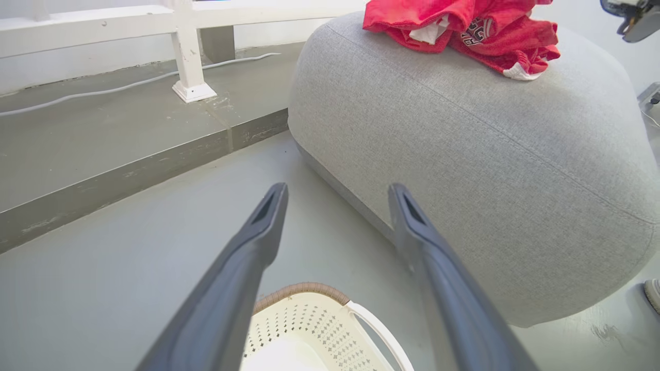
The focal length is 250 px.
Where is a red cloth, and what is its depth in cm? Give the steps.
Pixel: (493, 34)
Endpoints: (394, 39), (557, 39)
Apparent size = 557 − 394 = 163 px
True size ≈ 19.5 cm
Depth = focal length × true size ÷ apparent size = 250 × 19.5 ÷ 163 = 29.9 cm
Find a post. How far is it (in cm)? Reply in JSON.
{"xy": [191, 88], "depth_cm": 56.3}
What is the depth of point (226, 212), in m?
0.485
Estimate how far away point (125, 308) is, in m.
0.348
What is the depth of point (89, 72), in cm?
59.8
